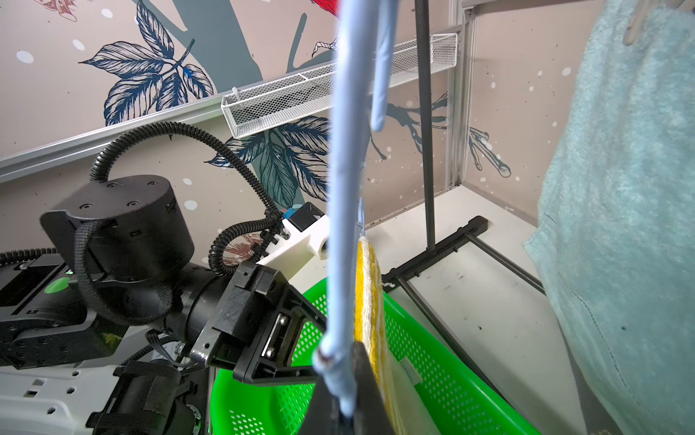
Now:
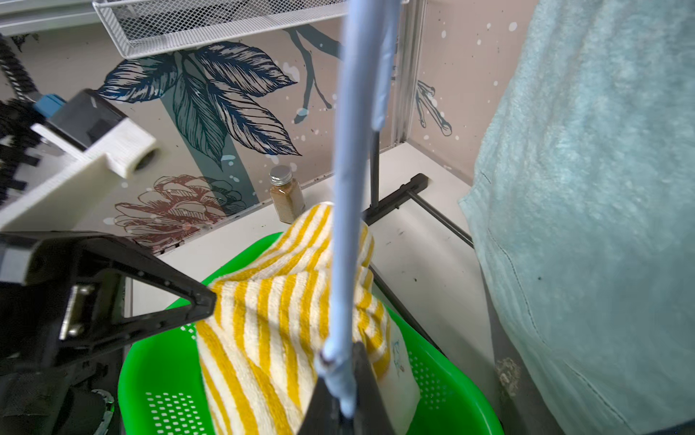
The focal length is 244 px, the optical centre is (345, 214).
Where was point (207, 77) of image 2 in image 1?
[286, 143]
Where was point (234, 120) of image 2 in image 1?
[304, 175]
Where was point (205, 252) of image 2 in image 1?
hidden
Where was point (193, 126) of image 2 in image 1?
[272, 182]
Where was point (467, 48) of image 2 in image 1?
[519, 95]
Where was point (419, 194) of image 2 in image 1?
[479, 236]
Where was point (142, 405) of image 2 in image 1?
[227, 421]
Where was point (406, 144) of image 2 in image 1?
[461, 187]
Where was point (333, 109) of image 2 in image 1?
[387, 160]
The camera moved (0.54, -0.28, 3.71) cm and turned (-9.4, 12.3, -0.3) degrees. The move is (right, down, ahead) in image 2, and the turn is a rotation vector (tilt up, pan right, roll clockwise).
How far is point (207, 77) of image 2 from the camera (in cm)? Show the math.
In image 1: (286, 143)
Lens distortion: small, but non-square pixels can throw off triangulation
Estimated depth: about 44.3 cm
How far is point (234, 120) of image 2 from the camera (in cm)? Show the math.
In image 1: (304, 175)
Lens distortion: small
Corrected for the turn = (304, 175) rotated by (9.4, -12.3, 0.3) degrees = (244, 128)
Parallax in x = 244 - 234 = 10 px
Pixels from centre = 244 - 345 = -101 px
Depth = (focal length * move right - pixels from centre * move ahead) / parallax = (244 * 0.54 - (-101) * 3.71) / 10 = (131.76 - (-374.71)) / 10 = 506.47 / 10 = 50.6 cm
